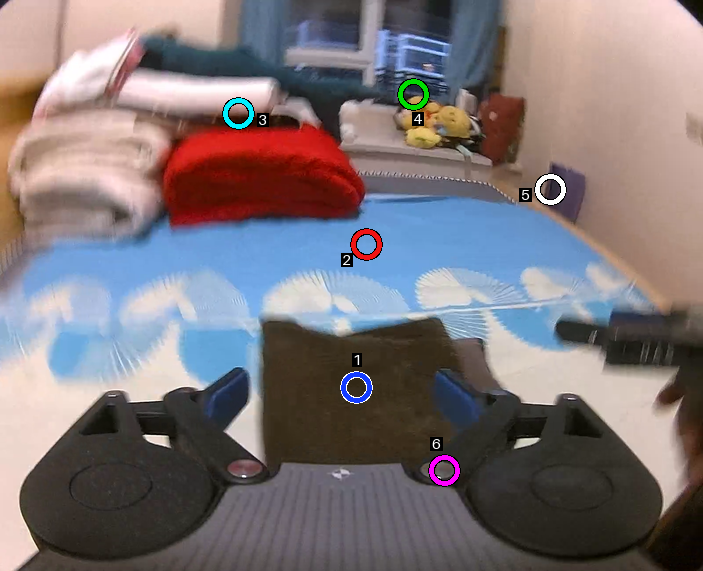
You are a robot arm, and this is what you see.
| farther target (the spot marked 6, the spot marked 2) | the spot marked 2 |
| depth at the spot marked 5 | 1338 millimetres |
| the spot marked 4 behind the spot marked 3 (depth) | 1169 millimetres |
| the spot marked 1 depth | 403 millimetres |
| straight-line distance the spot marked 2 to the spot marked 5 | 1121 millimetres |
